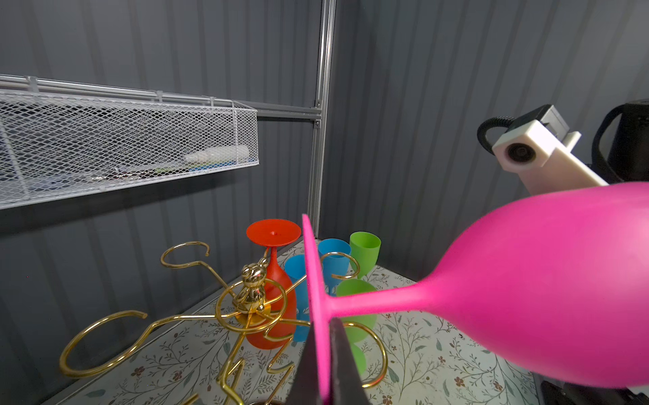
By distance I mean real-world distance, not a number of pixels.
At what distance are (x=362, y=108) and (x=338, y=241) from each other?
1.406ft

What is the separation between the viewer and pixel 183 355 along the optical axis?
0.466 metres

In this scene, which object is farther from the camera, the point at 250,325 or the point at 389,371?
the point at 389,371

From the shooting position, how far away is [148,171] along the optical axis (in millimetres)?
359

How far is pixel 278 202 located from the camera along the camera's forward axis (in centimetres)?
78.7

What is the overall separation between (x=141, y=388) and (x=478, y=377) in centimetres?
65.6

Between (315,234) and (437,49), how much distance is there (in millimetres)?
730

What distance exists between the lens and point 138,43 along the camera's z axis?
379 mm

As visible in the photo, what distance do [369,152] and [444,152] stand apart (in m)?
0.231

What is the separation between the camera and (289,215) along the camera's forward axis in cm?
86.4

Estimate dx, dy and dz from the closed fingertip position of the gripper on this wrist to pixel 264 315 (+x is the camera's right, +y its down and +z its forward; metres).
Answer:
(-0.057, 0.051, 0.126)

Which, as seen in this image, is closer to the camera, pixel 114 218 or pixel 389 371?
pixel 114 218

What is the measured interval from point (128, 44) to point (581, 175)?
597 mm

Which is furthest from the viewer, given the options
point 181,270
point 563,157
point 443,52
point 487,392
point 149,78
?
point 443,52

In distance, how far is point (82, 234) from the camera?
38.3cm

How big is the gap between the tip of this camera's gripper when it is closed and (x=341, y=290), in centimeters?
37.7

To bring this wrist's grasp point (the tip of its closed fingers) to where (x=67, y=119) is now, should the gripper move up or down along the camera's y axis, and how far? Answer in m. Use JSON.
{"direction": "up", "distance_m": 0.144}

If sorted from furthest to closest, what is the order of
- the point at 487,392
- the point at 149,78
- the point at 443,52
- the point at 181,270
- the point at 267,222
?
the point at 443,52 → the point at 181,270 → the point at 487,392 → the point at 149,78 → the point at 267,222

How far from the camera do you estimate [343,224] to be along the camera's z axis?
3.011 feet

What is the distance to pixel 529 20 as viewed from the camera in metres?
0.504

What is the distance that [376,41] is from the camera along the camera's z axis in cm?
68.5

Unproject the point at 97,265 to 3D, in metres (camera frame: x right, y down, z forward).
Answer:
(-0.412, 0.105, 0.410)

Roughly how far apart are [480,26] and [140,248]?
90.1cm

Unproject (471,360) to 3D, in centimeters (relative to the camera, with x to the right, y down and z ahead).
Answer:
(32.7, 33.0, 50.8)

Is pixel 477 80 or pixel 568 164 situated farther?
pixel 477 80

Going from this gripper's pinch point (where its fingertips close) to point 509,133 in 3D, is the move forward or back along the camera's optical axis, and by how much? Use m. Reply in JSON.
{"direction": "forward", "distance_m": 0.104}

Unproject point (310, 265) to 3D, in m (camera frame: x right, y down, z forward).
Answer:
(-0.006, 0.023, 0.091)
